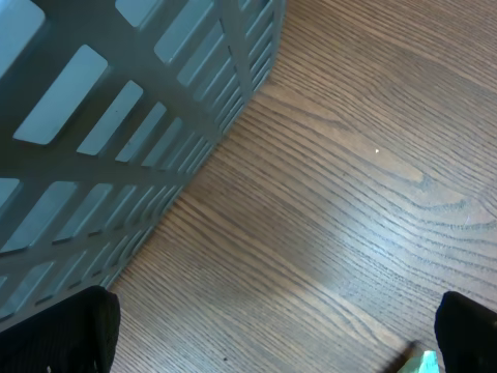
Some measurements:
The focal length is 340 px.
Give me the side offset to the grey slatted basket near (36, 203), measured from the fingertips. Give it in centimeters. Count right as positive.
-7.9
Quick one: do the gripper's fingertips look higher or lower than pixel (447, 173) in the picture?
lower
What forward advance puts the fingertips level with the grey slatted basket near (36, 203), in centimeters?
2.7
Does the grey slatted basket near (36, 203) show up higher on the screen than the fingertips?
yes
